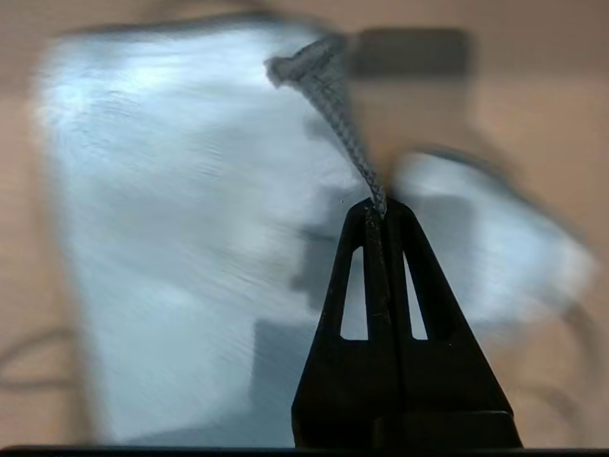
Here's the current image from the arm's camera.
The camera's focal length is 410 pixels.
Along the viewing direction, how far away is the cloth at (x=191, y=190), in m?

Its depth is about 0.155 metres.

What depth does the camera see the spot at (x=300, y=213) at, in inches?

About 6.1 inches from the camera.

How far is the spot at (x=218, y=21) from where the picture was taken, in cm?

Around 14.6 centimetres.

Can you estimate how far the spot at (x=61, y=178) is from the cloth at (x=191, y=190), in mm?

About 50 millimetres apart.

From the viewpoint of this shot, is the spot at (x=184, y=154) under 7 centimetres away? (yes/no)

No

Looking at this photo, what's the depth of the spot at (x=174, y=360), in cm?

Around 18.1 centimetres.

